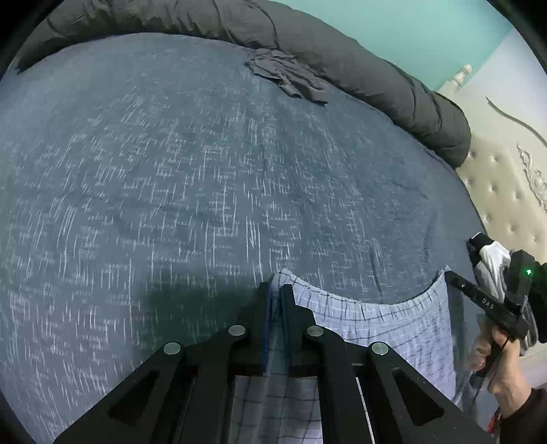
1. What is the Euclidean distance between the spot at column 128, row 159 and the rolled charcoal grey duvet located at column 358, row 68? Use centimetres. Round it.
62
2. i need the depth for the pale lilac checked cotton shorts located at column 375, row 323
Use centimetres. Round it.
16
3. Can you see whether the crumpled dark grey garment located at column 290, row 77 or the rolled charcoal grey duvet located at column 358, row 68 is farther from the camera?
rolled charcoal grey duvet
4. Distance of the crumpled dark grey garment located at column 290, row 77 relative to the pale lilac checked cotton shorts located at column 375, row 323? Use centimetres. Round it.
43
